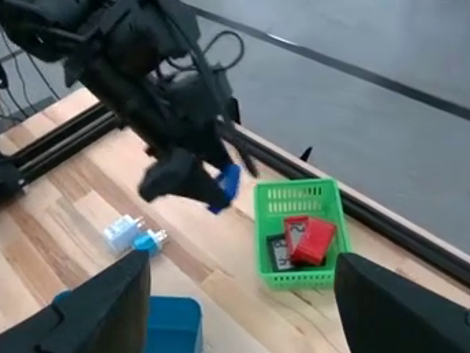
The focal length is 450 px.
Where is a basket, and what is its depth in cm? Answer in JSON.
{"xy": [303, 197], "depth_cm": 63.7}
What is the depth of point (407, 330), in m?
0.07
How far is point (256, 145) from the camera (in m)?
0.75
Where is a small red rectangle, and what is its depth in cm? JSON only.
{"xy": [309, 252], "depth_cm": 55.9}
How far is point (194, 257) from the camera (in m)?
0.63
